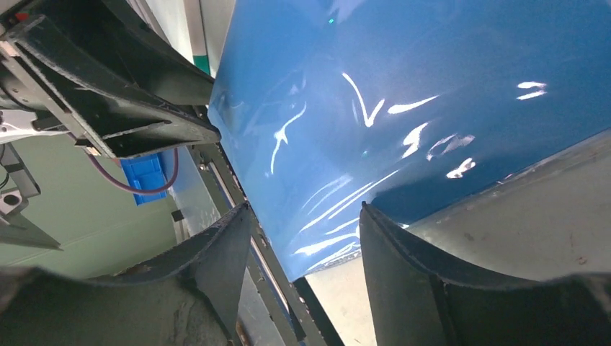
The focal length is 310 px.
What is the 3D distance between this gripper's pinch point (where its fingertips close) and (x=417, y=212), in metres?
0.05

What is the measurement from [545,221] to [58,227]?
1.80m

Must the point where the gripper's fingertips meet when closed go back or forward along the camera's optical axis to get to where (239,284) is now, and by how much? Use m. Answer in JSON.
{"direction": "back", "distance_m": 0.026}

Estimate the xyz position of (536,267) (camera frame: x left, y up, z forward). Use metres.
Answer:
(-0.073, -0.030, 0.099)

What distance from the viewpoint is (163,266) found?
0.07 m

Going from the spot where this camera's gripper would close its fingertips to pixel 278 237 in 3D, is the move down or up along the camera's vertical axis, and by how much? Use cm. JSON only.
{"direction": "down", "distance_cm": 3.5}

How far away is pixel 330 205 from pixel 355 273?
0.05 meters

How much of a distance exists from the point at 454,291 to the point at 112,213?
1.78 metres

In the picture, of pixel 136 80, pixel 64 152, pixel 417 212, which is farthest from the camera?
pixel 64 152

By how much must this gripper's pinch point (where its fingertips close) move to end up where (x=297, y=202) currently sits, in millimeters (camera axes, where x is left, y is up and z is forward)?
(5, -3, 67)

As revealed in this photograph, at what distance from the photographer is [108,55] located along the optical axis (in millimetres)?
221

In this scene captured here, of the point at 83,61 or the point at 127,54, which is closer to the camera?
the point at 83,61

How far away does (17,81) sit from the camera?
0.665ft

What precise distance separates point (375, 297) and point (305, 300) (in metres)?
0.18

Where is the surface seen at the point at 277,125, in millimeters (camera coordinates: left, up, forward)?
(20, 32, 206)

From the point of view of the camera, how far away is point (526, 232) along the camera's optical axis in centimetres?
9.8

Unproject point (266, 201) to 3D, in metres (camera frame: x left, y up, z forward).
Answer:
(0.033, -0.023, 0.251)

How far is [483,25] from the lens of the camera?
0.09 metres

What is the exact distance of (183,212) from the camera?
78.6cm

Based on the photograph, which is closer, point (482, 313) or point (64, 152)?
point (482, 313)

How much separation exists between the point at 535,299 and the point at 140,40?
0.26m

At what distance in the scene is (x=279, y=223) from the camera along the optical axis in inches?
9.67

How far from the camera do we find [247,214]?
14.0cm

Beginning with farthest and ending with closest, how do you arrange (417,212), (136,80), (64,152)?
(64,152) → (136,80) → (417,212)

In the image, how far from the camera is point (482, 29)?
8.9 centimetres

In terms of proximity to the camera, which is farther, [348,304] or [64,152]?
[64,152]

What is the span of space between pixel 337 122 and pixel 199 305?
0.355ft
